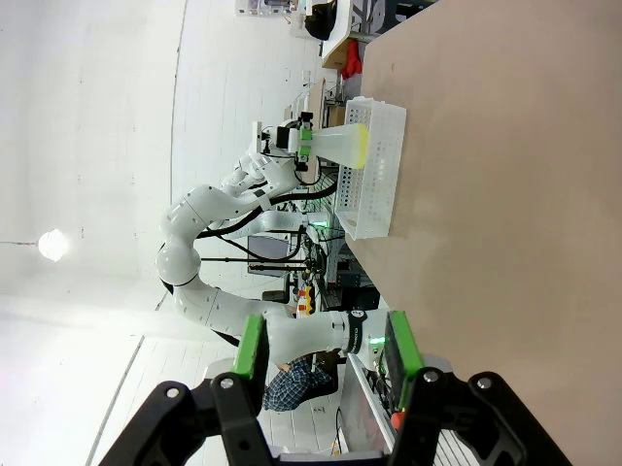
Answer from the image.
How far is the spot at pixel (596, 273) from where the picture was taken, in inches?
around 9 in
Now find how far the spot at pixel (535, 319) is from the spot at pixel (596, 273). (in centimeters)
around 9 cm
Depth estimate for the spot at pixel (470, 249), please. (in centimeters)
around 43 cm
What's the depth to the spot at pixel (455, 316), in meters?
around 0.46 m
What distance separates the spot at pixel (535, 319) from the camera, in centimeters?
around 30 cm
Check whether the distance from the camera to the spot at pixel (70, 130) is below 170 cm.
no
